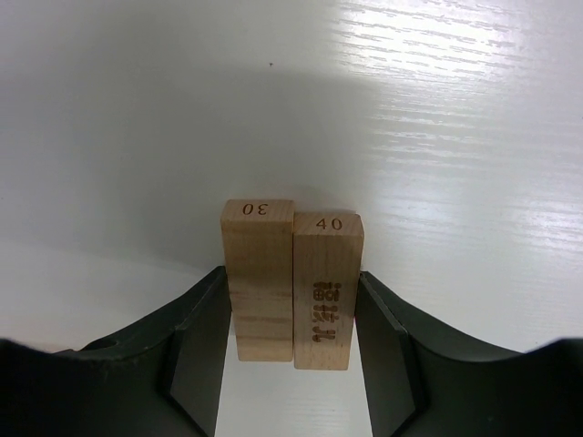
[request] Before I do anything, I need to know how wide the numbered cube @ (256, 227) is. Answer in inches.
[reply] 0.9 inches
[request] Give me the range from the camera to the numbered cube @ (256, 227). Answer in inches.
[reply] 4.6 inches
